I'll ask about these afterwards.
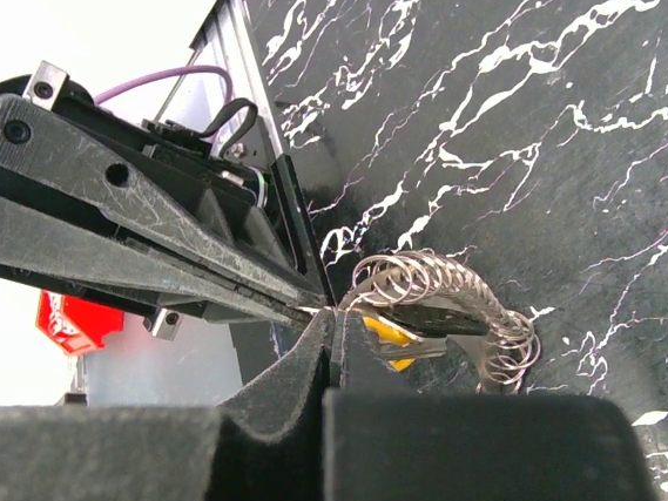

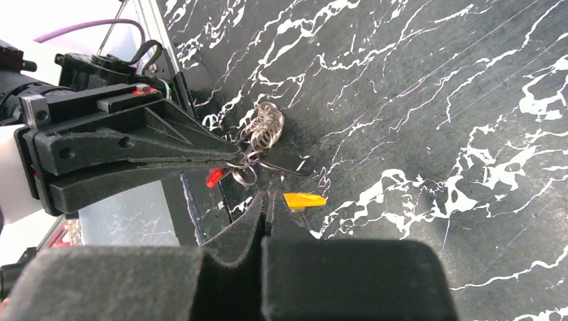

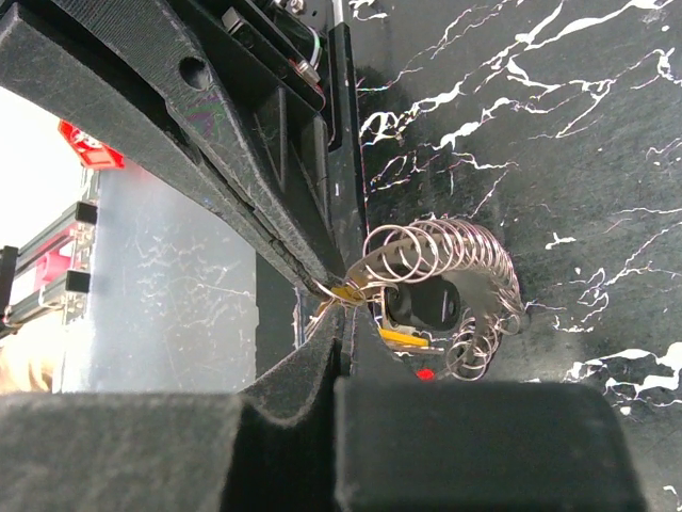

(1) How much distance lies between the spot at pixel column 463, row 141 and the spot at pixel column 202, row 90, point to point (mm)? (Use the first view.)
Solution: 426 millimetres
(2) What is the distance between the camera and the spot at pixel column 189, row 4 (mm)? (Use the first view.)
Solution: 658 millimetres
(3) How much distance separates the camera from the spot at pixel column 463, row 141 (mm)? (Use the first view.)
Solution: 314 millimetres
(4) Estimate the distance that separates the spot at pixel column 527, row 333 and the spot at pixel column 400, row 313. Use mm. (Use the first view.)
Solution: 109 millimetres
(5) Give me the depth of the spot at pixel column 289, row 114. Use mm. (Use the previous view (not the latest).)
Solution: 329 millimetres
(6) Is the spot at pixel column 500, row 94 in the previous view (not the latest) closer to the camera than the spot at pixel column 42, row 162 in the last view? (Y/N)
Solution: Y
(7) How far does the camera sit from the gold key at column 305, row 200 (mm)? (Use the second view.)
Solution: 164 millimetres
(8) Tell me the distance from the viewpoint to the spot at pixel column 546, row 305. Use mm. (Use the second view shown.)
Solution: 190 millimetres
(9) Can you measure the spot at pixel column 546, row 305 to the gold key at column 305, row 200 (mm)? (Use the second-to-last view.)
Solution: 178 millimetres
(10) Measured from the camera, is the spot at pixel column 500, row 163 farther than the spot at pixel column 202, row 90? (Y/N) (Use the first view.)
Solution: N
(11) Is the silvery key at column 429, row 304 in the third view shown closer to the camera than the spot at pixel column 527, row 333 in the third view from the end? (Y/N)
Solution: Y
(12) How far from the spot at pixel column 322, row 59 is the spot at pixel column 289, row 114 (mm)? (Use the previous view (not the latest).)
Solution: 68 millimetres
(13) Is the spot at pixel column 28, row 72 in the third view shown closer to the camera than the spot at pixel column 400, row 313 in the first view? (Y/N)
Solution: Y
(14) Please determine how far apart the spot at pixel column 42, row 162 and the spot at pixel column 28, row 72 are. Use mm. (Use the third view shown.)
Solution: 984 millimetres
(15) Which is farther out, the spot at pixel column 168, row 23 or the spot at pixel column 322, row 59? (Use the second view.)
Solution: the spot at pixel column 168, row 23
